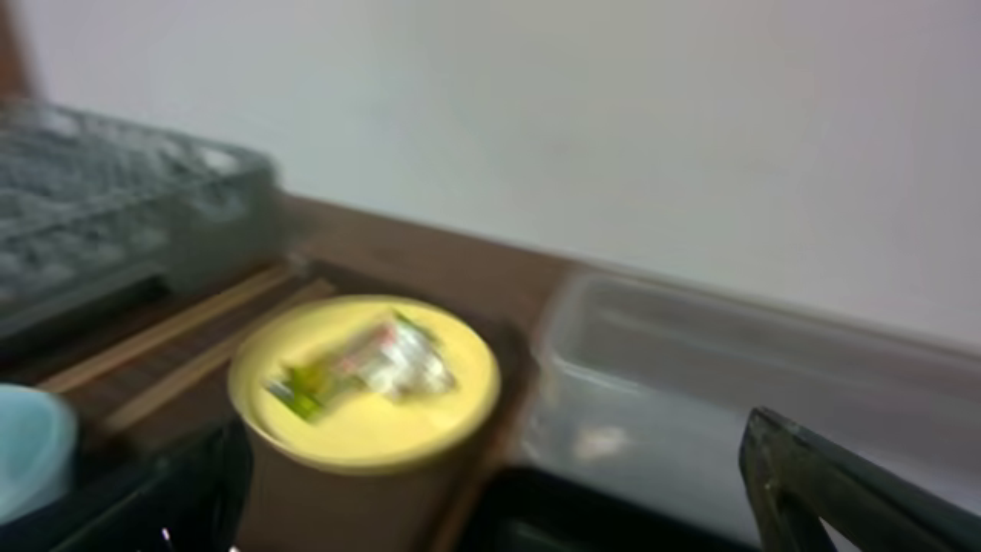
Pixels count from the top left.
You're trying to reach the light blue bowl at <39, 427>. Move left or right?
left
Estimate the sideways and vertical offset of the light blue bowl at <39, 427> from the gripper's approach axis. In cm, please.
left: 24.7, down: 11.8
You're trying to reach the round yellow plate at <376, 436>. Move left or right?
left
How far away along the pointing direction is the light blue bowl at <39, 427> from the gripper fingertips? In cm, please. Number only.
13.8
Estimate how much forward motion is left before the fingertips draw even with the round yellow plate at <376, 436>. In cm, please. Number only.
18.6
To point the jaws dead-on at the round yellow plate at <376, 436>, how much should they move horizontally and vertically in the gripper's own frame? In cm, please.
left: 7.5, down: 16.7
